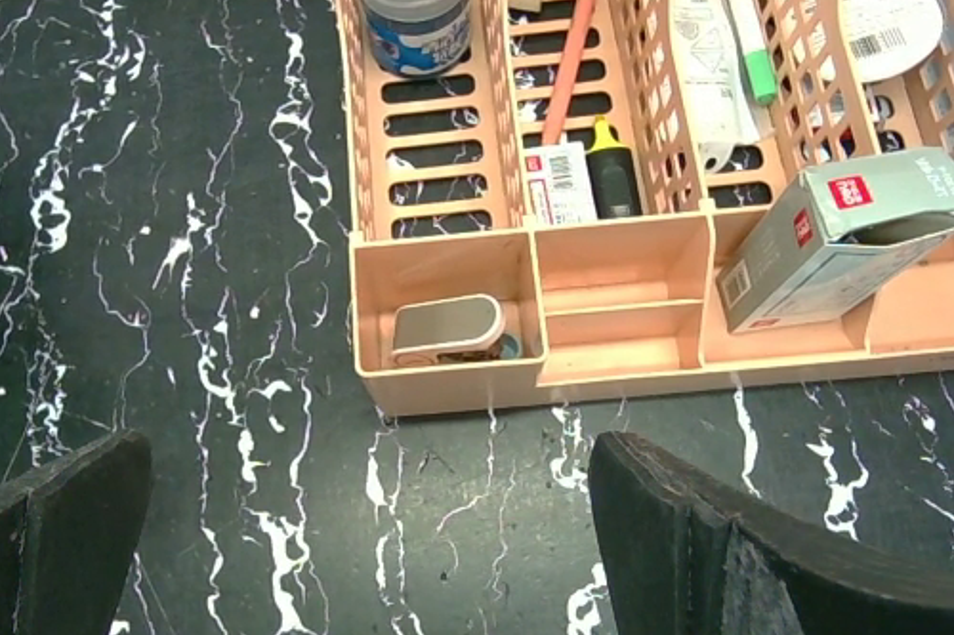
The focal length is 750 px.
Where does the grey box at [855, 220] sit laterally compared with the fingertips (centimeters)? 17.3 cm right
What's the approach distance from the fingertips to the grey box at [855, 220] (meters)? 0.127 m
